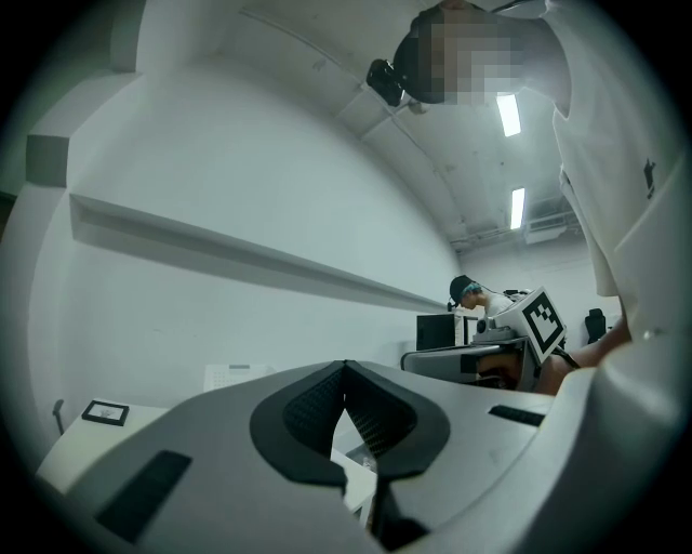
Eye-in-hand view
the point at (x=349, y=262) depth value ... 1.083 metres
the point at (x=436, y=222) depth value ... 3.016 metres
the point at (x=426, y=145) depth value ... 1.759 metres
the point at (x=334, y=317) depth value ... 1.103 metres
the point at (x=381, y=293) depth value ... 1.501 metres
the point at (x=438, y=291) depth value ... 2.279 metres
